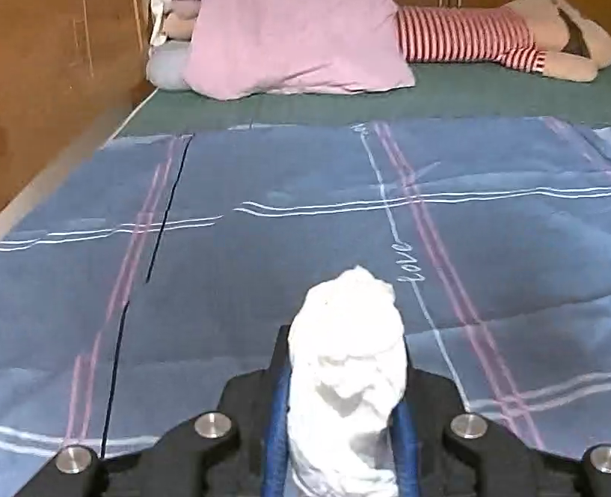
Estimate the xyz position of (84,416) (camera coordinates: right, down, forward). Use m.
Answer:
(-0.186, 0.141, 0.336)

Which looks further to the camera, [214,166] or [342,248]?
[214,166]

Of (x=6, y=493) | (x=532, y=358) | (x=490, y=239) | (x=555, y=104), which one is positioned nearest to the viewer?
(x=6, y=493)

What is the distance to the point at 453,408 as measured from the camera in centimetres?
8.6

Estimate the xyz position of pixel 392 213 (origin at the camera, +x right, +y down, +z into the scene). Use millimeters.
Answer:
(105, -42, 547)

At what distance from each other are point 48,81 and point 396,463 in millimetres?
809

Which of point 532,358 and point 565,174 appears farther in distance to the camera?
point 565,174

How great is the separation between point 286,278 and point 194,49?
0.678 metres

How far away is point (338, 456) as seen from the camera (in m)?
0.087

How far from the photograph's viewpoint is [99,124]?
2.768 feet

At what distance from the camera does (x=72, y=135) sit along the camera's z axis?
75.1 centimetres

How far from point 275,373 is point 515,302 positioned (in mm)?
376

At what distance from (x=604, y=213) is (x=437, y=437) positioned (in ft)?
1.880

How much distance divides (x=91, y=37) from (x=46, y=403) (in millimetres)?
739

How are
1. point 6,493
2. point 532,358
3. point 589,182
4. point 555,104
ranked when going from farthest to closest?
point 555,104
point 589,182
point 532,358
point 6,493

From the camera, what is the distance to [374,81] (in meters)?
0.900

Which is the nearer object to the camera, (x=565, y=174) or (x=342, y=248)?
(x=342, y=248)

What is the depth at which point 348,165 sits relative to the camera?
0.655 metres

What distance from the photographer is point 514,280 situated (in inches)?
17.12

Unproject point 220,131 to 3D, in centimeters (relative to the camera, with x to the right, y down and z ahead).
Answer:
(-15.0, -20.3, 78.0)

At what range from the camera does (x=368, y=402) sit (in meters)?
0.088

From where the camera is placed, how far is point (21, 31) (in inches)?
22.14

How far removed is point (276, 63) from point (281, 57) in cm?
1.8
